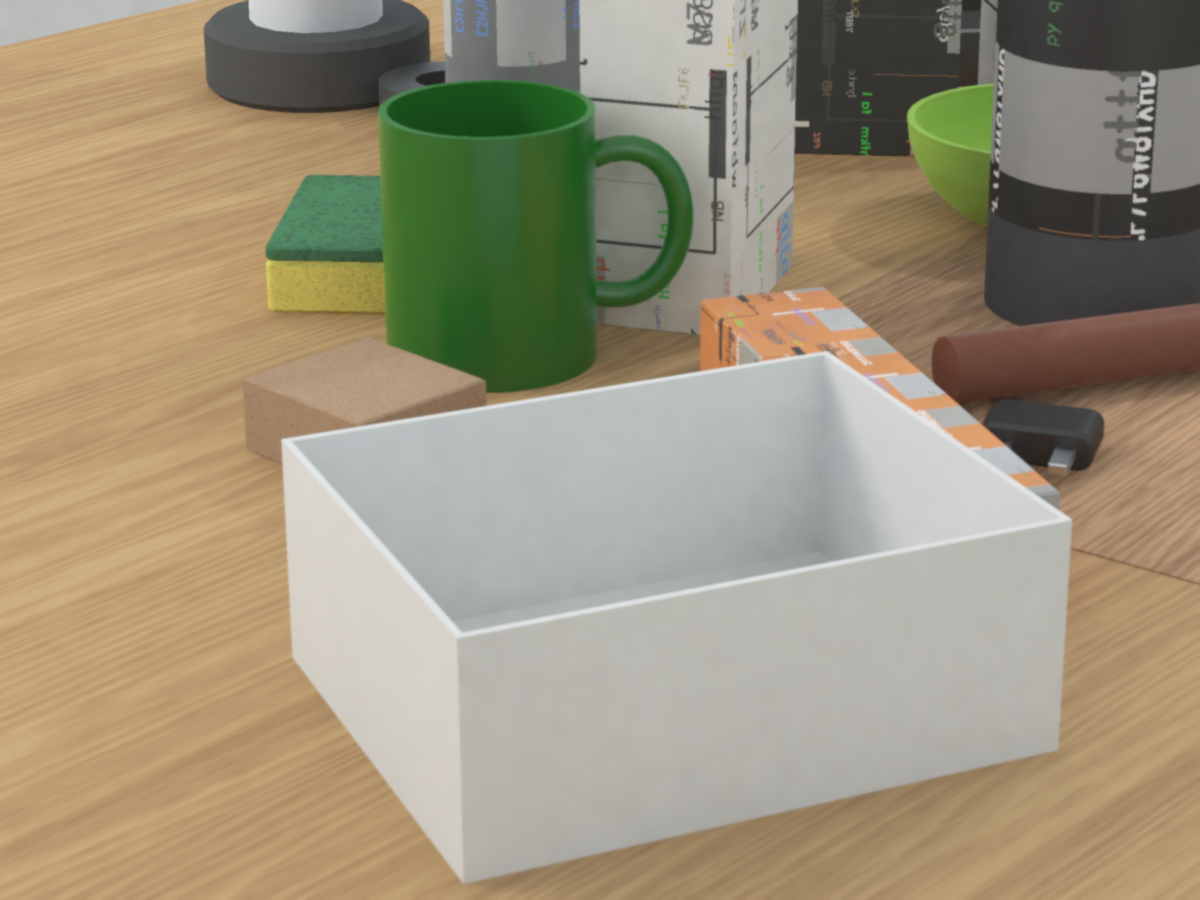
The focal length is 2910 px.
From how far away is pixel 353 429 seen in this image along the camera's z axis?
848 mm

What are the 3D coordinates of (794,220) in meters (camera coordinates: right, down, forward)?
(0.084, -0.099, 1.256)

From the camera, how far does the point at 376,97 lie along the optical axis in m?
1.420

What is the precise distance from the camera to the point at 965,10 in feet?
5.204

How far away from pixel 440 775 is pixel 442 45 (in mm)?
841

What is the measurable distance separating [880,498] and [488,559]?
12.0 centimetres

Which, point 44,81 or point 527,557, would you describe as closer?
point 527,557

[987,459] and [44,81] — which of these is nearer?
[987,459]

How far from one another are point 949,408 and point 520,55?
0.354m

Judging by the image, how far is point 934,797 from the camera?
0.787 metres

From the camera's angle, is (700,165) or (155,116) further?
(155,116)

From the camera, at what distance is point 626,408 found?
2.892 ft

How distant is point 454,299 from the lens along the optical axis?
1.055 metres

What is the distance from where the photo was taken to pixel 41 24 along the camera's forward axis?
3.655m

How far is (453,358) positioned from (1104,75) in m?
0.262

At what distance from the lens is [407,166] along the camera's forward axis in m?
1.046

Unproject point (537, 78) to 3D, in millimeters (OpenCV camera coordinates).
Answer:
(-26, -157, 1232)
